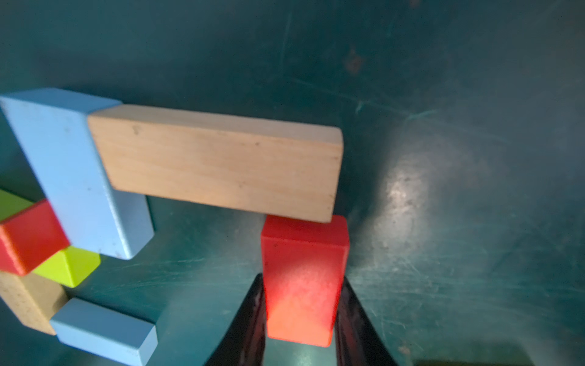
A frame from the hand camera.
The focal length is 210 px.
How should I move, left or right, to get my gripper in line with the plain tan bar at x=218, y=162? left
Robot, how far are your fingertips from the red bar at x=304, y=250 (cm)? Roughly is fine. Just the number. 4
